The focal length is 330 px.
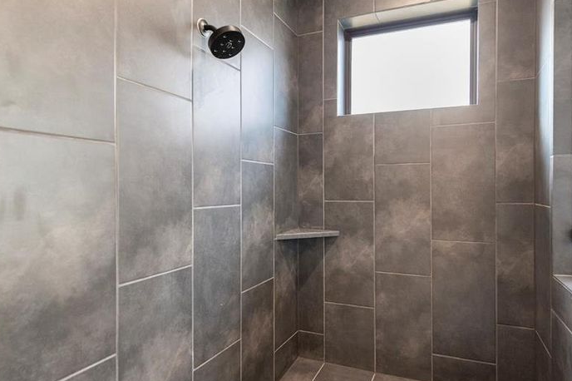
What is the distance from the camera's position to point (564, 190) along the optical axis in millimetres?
1164

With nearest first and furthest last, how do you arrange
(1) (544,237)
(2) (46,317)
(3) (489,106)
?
1. (2) (46,317)
2. (1) (544,237)
3. (3) (489,106)

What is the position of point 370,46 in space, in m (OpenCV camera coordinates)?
(0.53, -0.89, 2.00)

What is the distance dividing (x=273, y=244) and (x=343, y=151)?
0.66 meters

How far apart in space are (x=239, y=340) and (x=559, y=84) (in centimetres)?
166

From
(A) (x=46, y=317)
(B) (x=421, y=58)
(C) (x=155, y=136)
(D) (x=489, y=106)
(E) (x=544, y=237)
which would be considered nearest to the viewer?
(A) (x=46, y=317)

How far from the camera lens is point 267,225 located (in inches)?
65.5

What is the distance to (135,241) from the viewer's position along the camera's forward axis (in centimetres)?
99

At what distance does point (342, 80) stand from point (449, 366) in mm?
1704

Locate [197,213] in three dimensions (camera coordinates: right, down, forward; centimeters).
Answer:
(-32, 8, 123)

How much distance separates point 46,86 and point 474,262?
179 cm

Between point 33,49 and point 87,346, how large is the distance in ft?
2.34

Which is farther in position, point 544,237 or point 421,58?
point 421,58

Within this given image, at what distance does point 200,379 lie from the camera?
122 cm

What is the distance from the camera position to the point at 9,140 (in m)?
0.73

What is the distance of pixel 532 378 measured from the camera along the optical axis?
1474 millimetres

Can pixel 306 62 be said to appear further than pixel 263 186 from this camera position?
Yes

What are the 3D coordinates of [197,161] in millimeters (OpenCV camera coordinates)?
(-319, -104, 1225)

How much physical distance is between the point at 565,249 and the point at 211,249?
1362mm

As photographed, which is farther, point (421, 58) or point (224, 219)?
point (421, 58)

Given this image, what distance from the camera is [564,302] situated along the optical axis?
42.1 inches

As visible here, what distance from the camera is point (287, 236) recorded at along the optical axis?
67.8 inches

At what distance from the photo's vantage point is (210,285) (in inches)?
50.7
